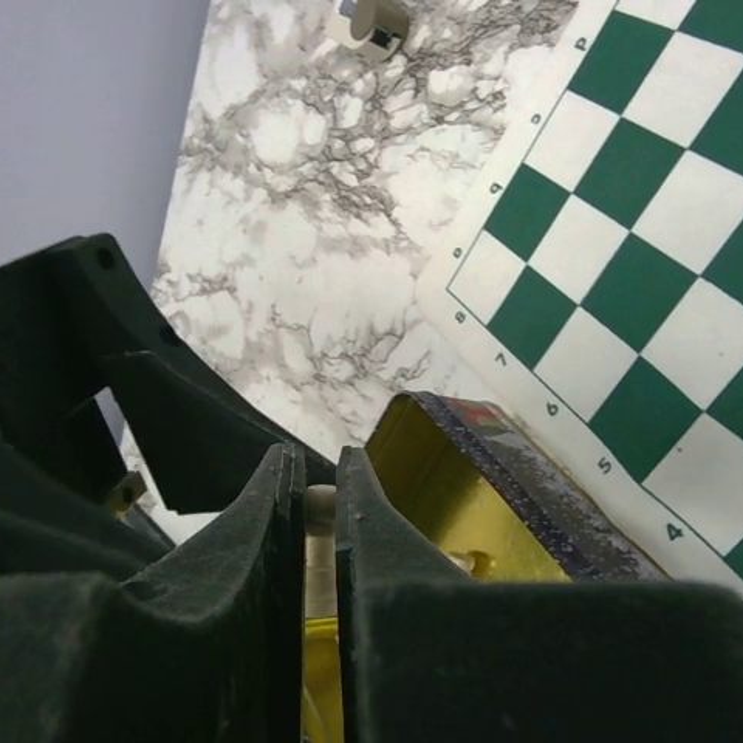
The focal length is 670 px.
Question: How far off is the board at (712,279) from whoever took this picture, in cm?
Answer: 25.0 centimetres

Question: If I wanted my jaws lined up with the board at (712,279), how far would I slide sideways, in cm?
Answer: right 14.2 centimetres

